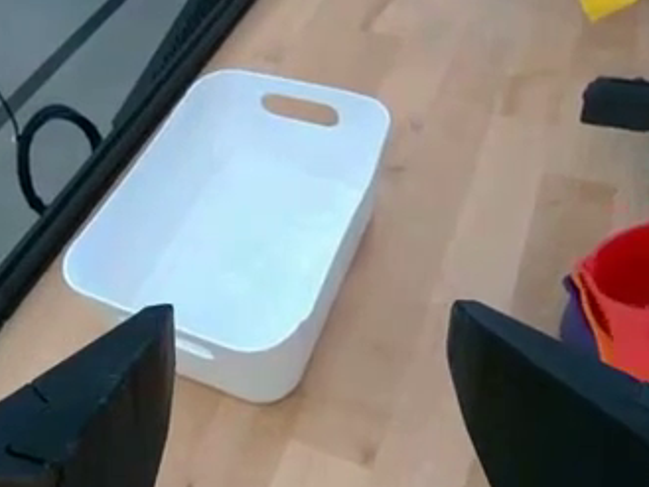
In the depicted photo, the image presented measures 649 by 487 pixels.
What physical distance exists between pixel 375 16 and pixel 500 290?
30.8cm

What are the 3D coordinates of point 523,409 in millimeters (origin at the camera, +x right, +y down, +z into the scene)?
(25, 21, 85)

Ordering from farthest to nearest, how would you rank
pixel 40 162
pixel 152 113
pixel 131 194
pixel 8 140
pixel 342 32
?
pixel 8 140
pixel 40 162
pixel 342 32
pixel 152 113
pixel 131 194

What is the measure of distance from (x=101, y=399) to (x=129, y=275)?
1.107 ft

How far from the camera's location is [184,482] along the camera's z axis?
338 millimetres

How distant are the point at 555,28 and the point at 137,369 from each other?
1.893 ft

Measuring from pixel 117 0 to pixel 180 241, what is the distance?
1992 mm

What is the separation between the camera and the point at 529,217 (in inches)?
17.51

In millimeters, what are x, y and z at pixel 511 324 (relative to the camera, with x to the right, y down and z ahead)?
(27, 12, 96)

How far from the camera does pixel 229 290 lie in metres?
0.410

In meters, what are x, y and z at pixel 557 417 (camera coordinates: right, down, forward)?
(0.027, 0.020, 0.078)

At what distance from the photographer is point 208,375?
35.1 cm

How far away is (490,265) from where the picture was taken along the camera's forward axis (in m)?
0.421

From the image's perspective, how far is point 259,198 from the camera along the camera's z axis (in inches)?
18.06

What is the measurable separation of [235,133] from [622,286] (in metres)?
0.263

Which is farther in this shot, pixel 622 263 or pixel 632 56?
pixel 632 56

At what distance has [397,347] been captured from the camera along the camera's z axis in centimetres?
38.6

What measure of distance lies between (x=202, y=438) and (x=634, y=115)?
0.872 feet

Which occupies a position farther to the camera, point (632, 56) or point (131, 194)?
point (632, 56)

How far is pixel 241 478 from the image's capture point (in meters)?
0.339

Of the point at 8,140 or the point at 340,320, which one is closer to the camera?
the point at 340,320

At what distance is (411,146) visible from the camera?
48.9cm

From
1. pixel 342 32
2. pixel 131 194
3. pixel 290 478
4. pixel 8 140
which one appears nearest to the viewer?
pixel 290 478
